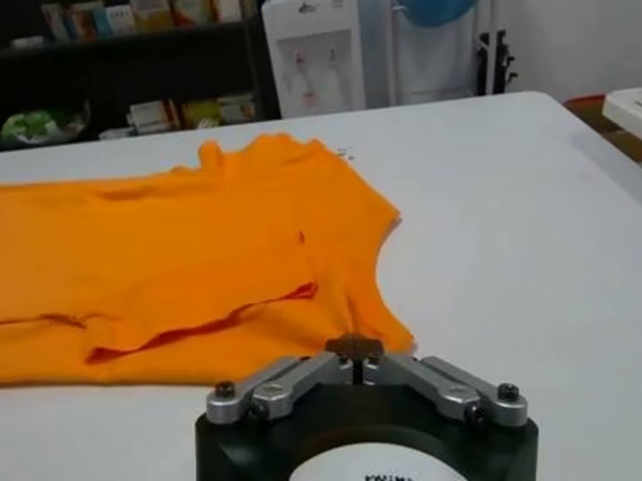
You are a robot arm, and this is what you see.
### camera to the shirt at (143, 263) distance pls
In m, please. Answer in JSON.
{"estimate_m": 0.367}

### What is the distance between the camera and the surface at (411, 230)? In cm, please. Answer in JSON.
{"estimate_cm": 35.0}

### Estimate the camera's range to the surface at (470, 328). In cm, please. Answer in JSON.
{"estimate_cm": 25.5}

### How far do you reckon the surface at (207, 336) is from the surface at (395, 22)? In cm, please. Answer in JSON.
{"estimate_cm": 167.9}

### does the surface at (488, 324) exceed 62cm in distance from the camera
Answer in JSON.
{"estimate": false}

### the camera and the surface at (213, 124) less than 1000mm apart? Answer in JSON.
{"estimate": false}

